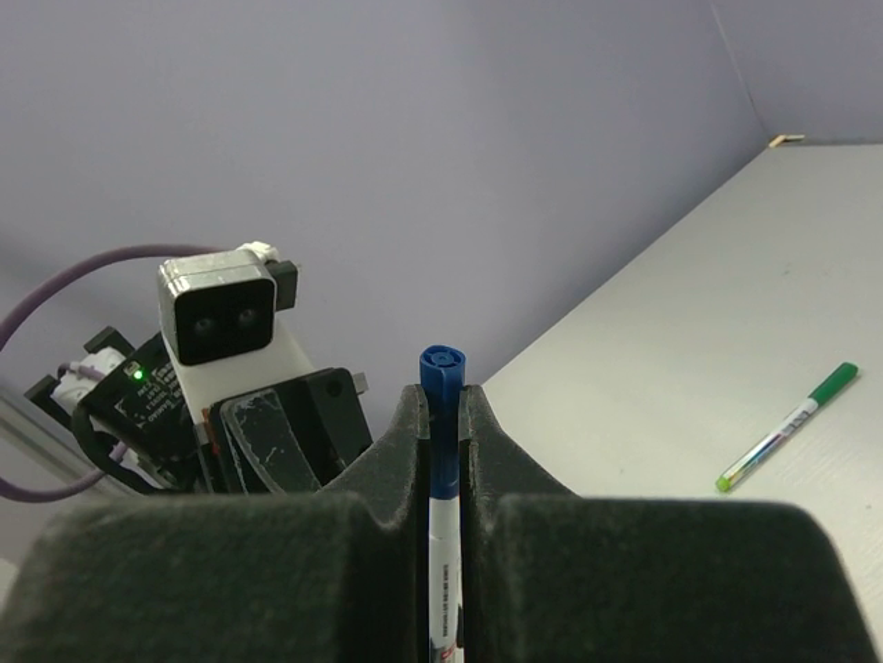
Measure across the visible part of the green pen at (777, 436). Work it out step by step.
True span ≈ 14.4 cm
Opposite edges: (718, 490), (855, 365)
Span in the image = √((855 - 718)² + (490 - 365)²) = 185 px
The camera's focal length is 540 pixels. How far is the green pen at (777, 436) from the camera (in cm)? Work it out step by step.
Depth = focal length · true span / span in the image = 540 · 14.4 / 185 = 42.0 cm
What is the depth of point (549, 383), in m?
0.668
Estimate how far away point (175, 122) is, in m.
0.602
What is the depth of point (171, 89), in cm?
59.1
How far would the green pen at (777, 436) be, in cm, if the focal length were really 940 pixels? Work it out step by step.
Depth = focal length · true span / span in the image = 940 · 14.4 / 185 = 73.2 cm
